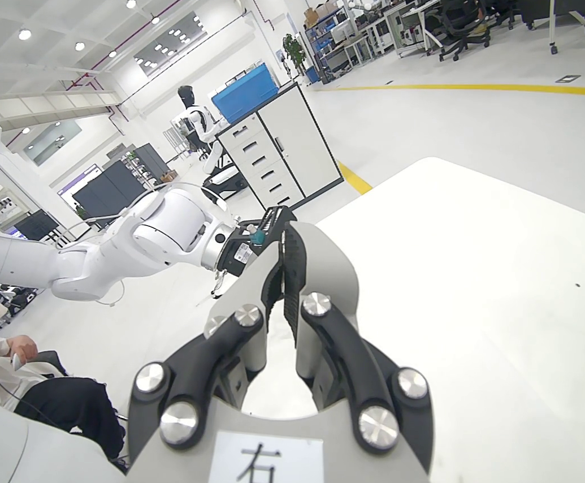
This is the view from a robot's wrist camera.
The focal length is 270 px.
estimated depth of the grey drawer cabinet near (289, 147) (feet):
7.5
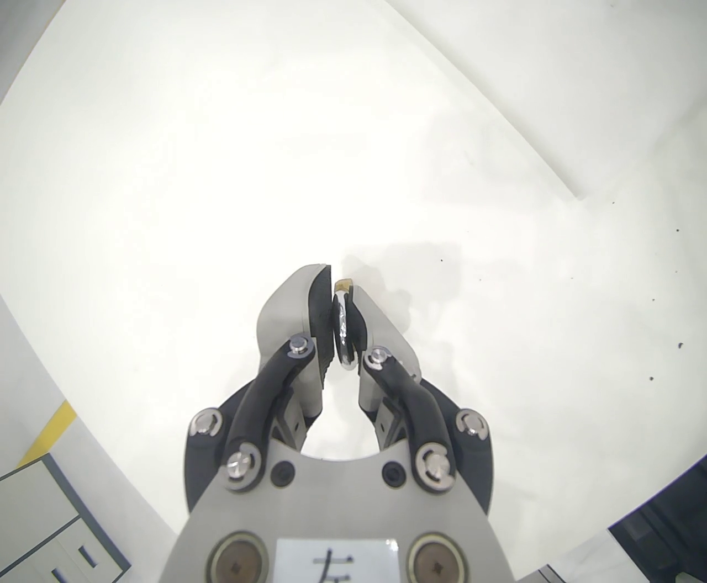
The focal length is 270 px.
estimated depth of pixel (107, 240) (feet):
0.7
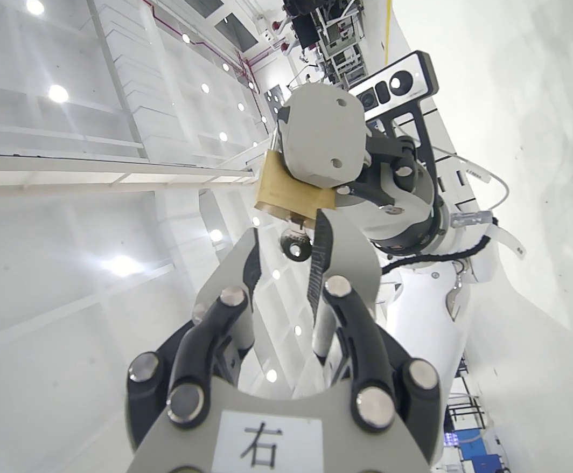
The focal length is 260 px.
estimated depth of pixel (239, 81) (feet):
22.7
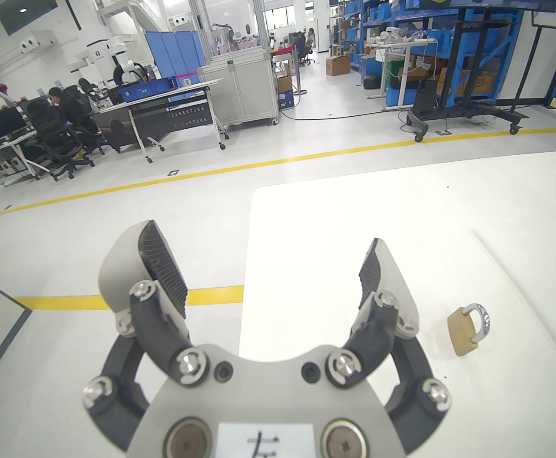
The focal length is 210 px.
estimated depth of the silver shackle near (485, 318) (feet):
0.6
